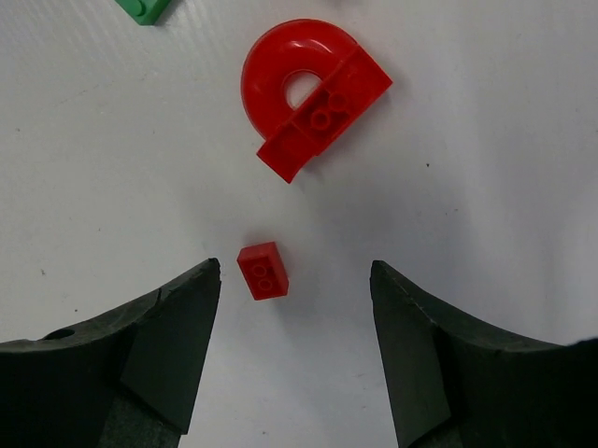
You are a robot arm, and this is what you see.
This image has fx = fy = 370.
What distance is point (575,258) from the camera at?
15.6 centimetres
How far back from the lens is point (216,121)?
14.0 centimetres
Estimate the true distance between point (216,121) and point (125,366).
9.5 centimetres
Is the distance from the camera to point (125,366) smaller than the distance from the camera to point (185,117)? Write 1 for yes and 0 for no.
1
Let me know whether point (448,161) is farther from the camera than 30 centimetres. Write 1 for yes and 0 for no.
0
